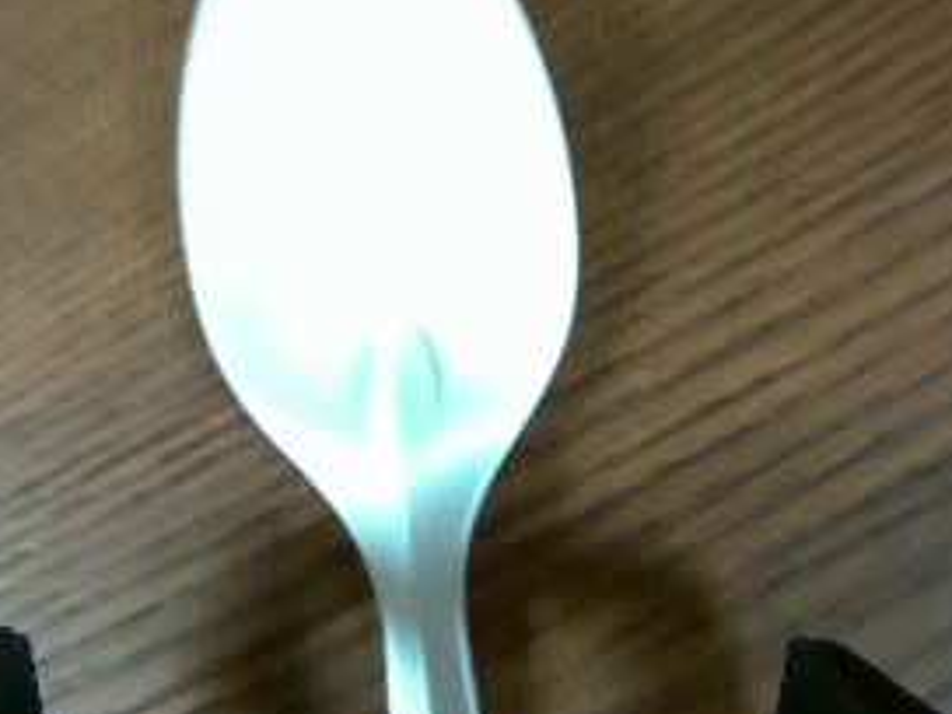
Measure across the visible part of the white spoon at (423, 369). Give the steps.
Actual size ≈ 3.2 cm
Endpoints: (222, 369), (551, 369)
Size in the image = 551 - 222 = 329 px
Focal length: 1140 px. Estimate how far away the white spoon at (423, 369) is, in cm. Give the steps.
Distance from the camera = focal length * actual size / size in the image = 1140 * 3.2 / 329 = 11.1 cm
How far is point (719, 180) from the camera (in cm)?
11.4
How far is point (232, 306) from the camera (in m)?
0.11
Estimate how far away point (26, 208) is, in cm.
12.3
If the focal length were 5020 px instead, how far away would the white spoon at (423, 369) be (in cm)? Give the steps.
Distance from the camera = focal length * actual size / size in the image = 5020 * 3.2 / 329 = 48.8 cm
